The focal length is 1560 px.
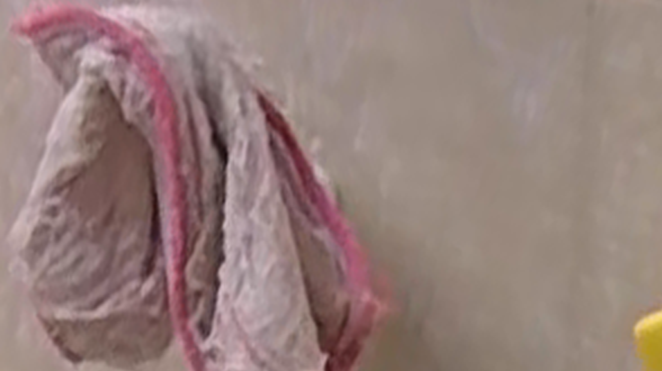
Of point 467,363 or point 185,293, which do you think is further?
point 467,363

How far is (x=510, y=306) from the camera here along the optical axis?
493 mm

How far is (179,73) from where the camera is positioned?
0.409 metres

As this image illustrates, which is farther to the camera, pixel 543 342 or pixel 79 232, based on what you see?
pixel 543 342

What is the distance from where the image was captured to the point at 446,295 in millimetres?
494

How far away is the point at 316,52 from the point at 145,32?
80 millimetres

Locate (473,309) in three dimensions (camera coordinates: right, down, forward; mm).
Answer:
(44, 39, 494)

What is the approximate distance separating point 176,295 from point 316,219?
45 mm

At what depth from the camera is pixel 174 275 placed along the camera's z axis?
1.449 feet

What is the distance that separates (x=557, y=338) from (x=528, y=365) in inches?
0.50

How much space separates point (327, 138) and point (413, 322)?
64 millimetres

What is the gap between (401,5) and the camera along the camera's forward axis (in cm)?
46.4

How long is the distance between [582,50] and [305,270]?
0.339ft

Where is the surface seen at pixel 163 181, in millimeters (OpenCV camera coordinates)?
(-47, -1, 437)

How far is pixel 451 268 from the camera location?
0.493 meters

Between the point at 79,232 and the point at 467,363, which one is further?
the point at 467,363

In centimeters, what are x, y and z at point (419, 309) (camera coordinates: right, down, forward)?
(2.8, 3.9, 49.7)

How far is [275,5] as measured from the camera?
18.55 inches

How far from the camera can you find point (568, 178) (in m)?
0.478

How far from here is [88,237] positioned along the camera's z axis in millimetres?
451

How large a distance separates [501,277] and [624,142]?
0.057 meters
